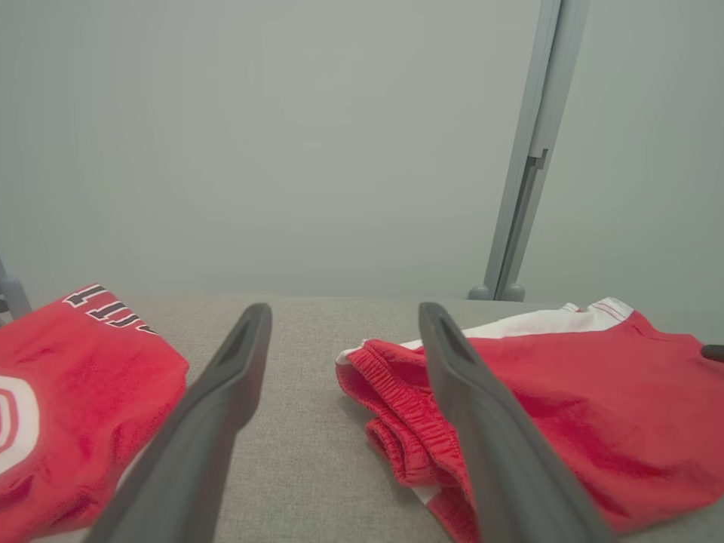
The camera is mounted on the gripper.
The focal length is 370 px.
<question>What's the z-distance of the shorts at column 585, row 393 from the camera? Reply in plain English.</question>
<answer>Depth: 21.7 cm.</answer>
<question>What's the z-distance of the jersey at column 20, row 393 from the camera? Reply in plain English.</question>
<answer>Depth: 19.4 cm.</answer>
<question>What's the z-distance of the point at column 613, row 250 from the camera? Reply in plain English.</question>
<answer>Depth: 74.1 cm.</answer>
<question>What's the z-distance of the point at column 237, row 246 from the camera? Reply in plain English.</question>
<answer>Depth: 69.0 cm.</answer>
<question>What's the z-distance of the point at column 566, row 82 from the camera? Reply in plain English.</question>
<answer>Depth: 60.3 cm.</answer>
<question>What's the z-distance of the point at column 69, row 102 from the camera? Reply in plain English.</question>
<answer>Depth: 56.1 cm.</answer>
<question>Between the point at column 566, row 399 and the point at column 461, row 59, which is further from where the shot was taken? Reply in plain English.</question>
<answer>It's the point at column 461, row 59.</answer>
